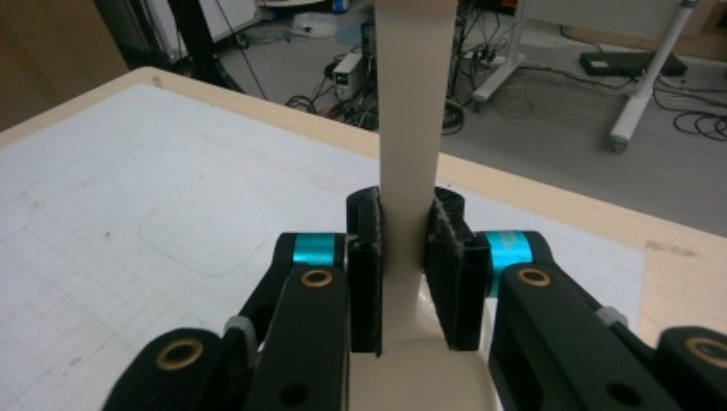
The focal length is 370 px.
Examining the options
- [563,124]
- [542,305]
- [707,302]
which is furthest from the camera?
[563,124]

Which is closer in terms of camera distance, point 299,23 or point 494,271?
point 494,271

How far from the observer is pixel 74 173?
0.486m

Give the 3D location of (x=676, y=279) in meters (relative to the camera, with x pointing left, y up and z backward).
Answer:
(-0.287, -0.069, -0.339)

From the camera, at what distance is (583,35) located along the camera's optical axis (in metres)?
2.072

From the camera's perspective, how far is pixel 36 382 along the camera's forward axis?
291 mm

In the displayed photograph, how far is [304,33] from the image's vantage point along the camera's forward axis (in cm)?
246.7

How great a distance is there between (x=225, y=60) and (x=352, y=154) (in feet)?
6.898

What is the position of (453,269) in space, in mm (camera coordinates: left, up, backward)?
(-19, -14, -80)

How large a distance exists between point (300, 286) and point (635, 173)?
5.270 ft

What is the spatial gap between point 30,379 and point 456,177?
17.38 inches

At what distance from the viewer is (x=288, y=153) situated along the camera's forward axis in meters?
0.480

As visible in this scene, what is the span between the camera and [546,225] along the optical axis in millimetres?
377

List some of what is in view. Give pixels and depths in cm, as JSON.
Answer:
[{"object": "handle", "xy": [415, 103], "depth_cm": 8.2}]

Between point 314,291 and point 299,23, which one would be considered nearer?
point 314,291

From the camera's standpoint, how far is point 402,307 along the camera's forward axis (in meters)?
0.125

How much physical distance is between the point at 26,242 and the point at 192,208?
0.586 ft

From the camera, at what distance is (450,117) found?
5.382ft
